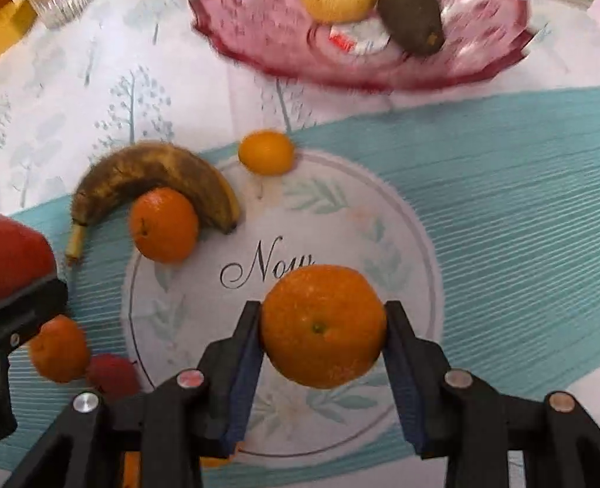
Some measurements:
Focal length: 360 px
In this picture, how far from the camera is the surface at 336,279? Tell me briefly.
Approximately 10.6cm.
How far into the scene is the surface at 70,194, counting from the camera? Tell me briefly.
25.5cm.
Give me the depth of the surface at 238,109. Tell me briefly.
26.5cm or so.
